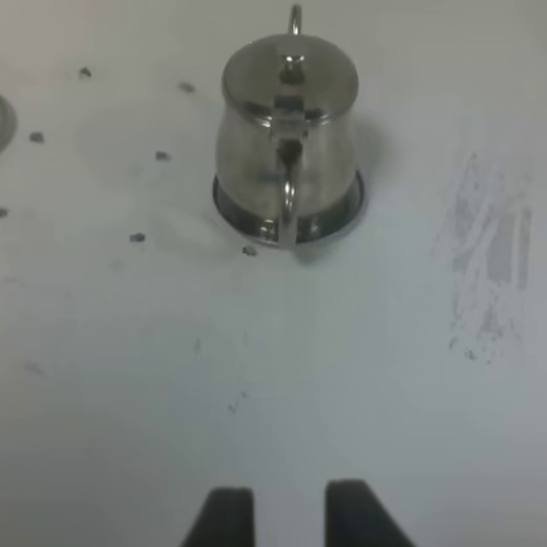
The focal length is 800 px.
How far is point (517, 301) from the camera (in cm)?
45.7
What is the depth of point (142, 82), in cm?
57.8
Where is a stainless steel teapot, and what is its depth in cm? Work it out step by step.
Pixel: (288, 185)
Edge pixels: (280, 34), (292, 246)
Apparent size = √((292 − 280)² + (246 − 34)²) = 212 px
Real size ≈ 11.8 cm
Distance from the camera = focal length × real size / apparent size = 800 × 11.8 / 212 = 44.5 cm
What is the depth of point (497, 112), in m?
0.555
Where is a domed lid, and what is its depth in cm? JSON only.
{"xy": [292, 72], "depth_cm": 42.8}
